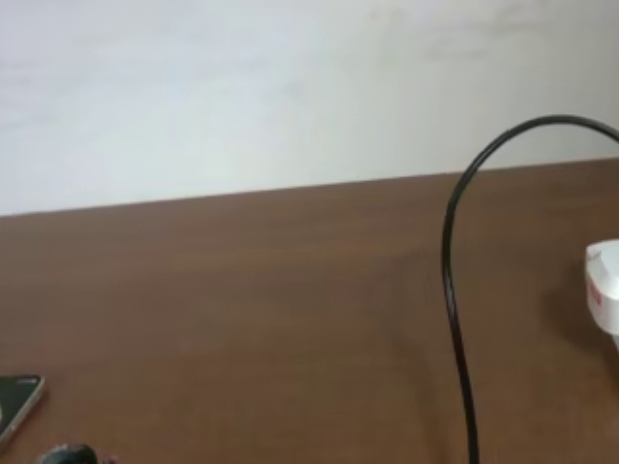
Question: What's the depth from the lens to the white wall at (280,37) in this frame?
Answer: Approximately 577 mm

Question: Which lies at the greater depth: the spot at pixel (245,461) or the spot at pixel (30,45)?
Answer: The spot at pixel (30,45)

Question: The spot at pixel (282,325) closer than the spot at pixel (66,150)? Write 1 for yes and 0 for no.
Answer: 1

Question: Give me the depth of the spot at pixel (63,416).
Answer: Approximately 393 mm

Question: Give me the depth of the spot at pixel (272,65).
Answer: Approximately 589 mm

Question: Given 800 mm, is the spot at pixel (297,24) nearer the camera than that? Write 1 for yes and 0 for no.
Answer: 1

